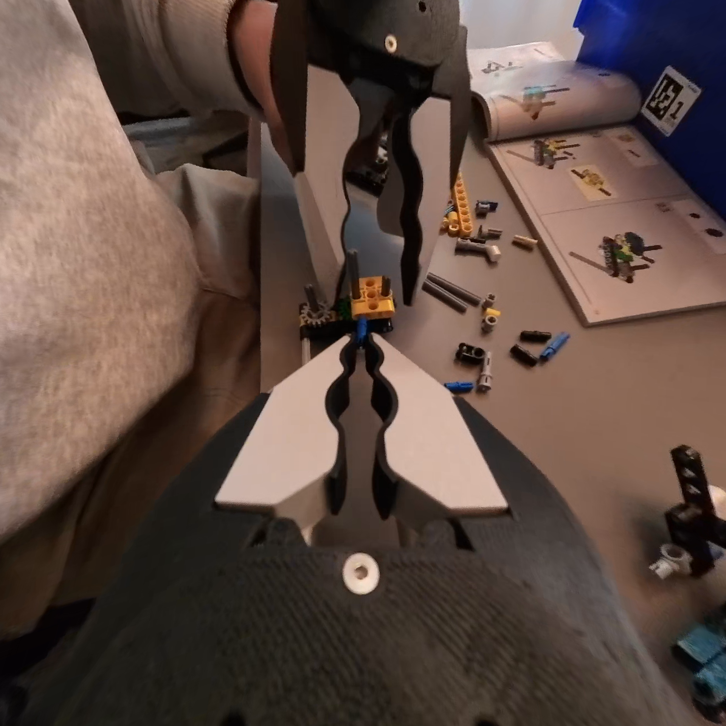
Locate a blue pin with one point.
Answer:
(361, 328)

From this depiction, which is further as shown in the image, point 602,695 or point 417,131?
point 417,131

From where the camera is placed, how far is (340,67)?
13.8 cm

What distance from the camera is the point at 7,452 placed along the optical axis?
11.8 centimetres

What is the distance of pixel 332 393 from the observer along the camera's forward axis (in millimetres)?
97

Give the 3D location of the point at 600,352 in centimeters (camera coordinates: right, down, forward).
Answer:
(14.0, -0.6, 18.0)

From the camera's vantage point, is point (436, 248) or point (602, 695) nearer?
point (602, 695)

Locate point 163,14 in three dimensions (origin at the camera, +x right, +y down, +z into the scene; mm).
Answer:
(-131, -228, 199)

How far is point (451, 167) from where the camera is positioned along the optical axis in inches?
6.39

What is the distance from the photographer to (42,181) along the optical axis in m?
0.149

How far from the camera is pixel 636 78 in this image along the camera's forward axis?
0.840ft

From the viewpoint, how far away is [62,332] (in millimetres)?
137

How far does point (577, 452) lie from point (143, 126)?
2.110m

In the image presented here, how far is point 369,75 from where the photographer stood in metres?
0.145

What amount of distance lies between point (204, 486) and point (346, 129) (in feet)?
0.504

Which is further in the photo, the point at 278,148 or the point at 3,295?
the point at 278,148

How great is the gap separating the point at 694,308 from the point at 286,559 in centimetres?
26.4

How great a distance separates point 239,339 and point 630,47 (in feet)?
1.346
